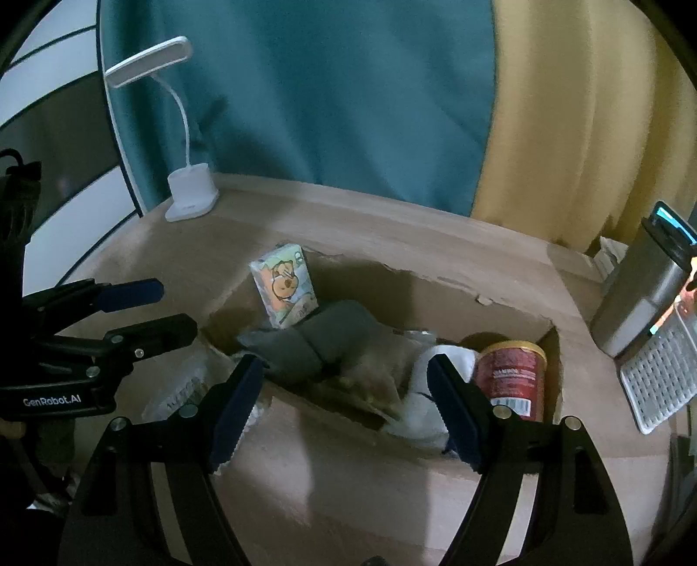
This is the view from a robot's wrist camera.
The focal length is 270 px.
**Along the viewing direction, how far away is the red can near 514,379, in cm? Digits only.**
14

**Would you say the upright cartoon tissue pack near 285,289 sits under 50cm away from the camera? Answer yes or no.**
yes

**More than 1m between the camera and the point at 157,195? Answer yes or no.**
no

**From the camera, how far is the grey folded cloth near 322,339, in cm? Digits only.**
19

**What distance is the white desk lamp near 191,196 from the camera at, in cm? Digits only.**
43

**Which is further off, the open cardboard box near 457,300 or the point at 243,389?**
open cardboard box near 457,300

